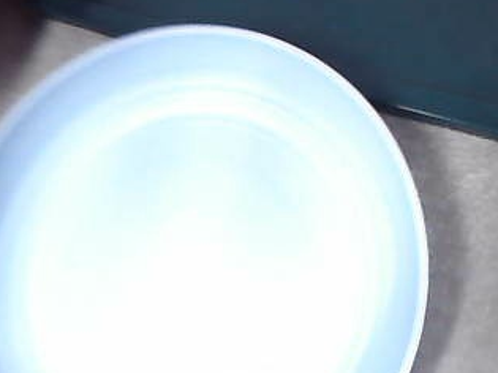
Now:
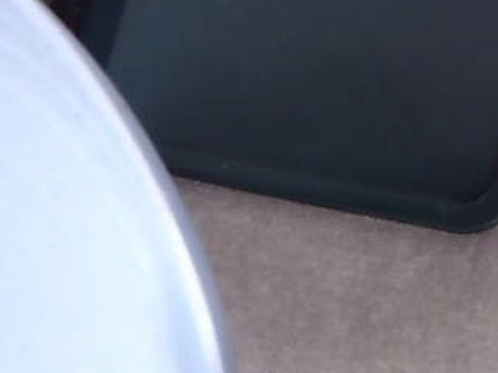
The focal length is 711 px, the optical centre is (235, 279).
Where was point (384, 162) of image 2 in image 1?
[442, 54]
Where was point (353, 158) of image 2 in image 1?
[403, 48]
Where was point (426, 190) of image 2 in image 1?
[490, 92]
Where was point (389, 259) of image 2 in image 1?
[436, 176]
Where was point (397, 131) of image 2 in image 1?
[461, 18]
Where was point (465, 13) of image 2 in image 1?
out of view
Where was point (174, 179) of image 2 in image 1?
hidden
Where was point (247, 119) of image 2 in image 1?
out of view
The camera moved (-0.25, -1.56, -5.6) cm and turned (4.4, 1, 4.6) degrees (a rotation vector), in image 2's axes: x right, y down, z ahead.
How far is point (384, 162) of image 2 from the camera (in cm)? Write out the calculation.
In image 1: (442, 54)
Lens distortion: small
Without the rotation = (442, 54) rotated by (-4.4, -1, -4.6) degrees = (408, 99)
Disparity in y = 99 - 162 = -63 px
Pixels from centre = 99 - 279 = -180 px
Depth = (focal length · move down - pixels from centre · move ahead) / disparity = (711 · (-1.56) - (-180) · (-5.6)) / (-63) = (-1109.16 - 1008) / (-63) = -2117.16 / (-63) = 33.6 cm
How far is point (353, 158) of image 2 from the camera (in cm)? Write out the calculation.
In image 1: (403, 48)
Lens distortion: small
Without the rotation = (403, 48) rotated by (-4.4, -1, -4.6) degrees = (370, 96)
Disparity in y = 96 - 158 = -62 px
Pixels from centre = 96 - 279 = -183 px
Depth = (focal length · move down - pixels from centre · move ahead) / disparity = (711 · (-1.56) - (-183) · (-5.6)) / (-62) = (-1109.16 - 1024.8) / (-62) = -2133.96 / (-62) = 34.4 cm
